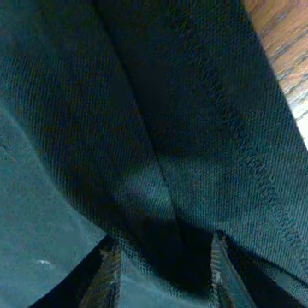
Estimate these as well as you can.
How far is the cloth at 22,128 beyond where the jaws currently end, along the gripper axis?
22 mm
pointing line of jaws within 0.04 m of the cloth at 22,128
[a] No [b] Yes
[a] No
